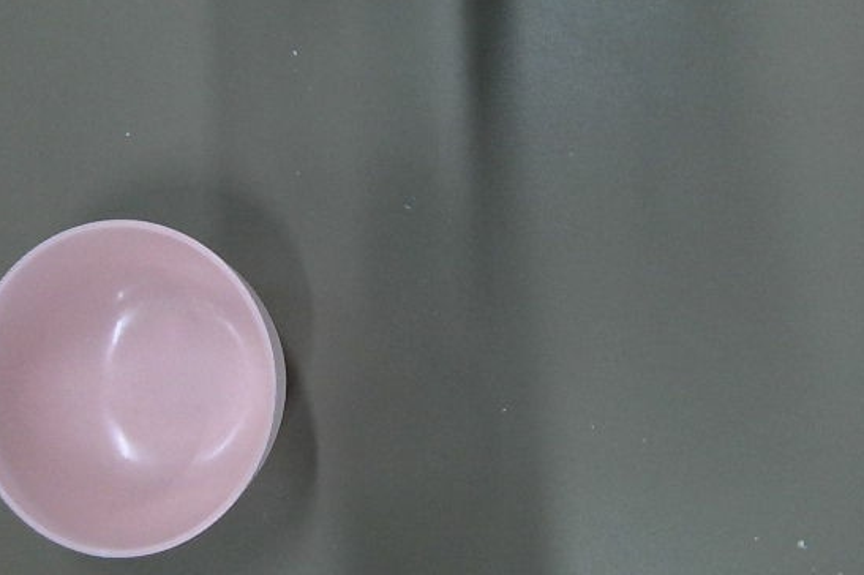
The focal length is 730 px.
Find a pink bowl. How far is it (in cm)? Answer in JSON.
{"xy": [120, 387], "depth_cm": 34.6}
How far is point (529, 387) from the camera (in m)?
0.328
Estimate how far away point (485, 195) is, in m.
0.332
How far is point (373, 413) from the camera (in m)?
0.337
